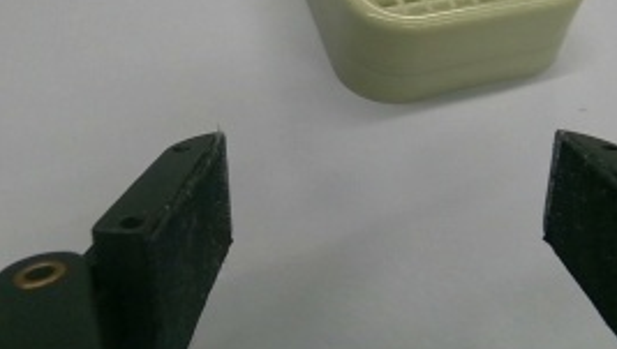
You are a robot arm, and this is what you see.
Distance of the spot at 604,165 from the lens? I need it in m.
About 0.082 meters.
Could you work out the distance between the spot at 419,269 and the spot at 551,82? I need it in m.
About 0.088 meters.
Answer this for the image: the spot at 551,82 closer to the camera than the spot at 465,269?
No.
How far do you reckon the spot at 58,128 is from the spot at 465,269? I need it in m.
About 0.132 meters.
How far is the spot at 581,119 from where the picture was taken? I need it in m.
About 0.164 meters.
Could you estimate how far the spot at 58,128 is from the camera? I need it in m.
About 0.164 meters.
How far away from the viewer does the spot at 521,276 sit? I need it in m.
About 0.137 meters.
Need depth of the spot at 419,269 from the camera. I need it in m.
About 0.139 meters.
